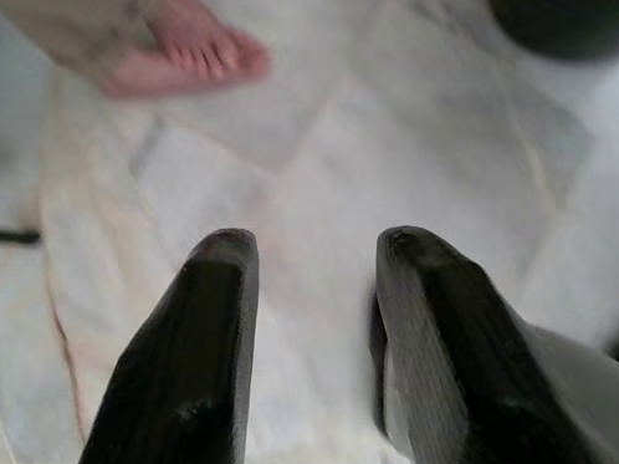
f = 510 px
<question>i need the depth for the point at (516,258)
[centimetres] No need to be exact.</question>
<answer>63</answer>
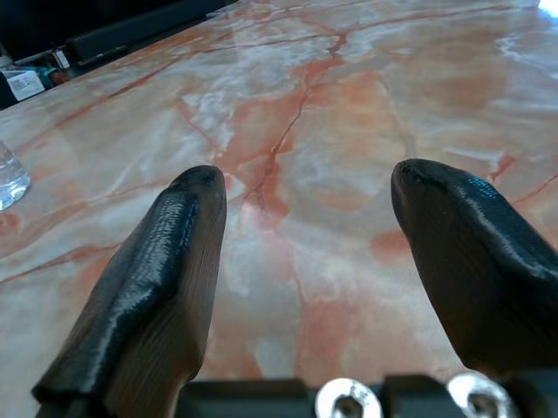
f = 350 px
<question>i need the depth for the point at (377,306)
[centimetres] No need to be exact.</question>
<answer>14</answer>
